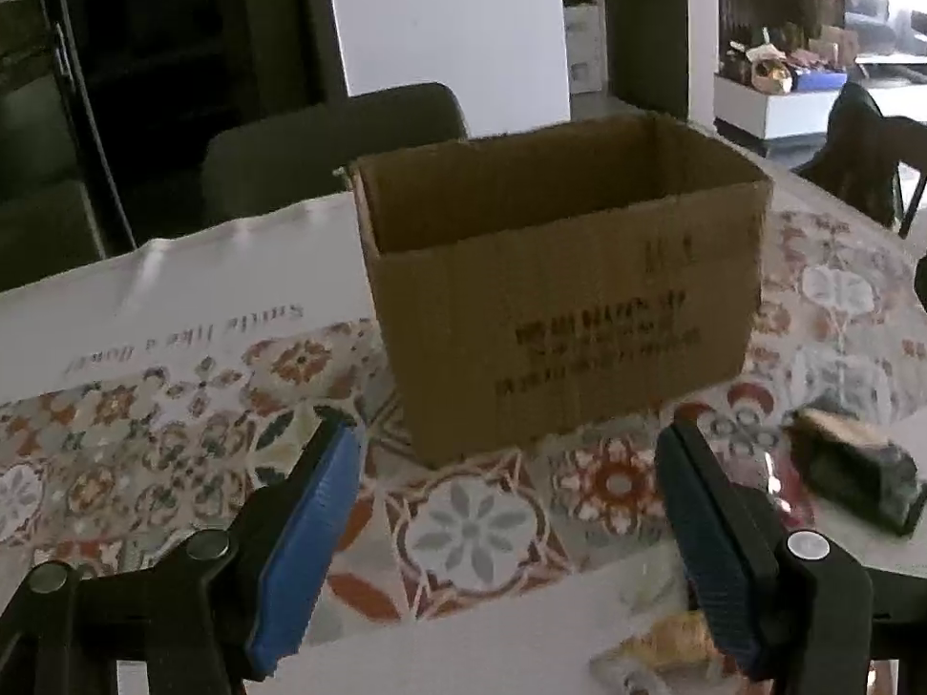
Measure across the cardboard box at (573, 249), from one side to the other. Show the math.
Real size ~ 20.3 cm
Edge pixels: (545, 129), (613, 415)
Apparent size = sqrt((613 - 545)**2 + (415 - 129)**2) = 294 px
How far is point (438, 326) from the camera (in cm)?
29.4
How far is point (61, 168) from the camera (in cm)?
128.3
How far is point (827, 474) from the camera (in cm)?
29.6
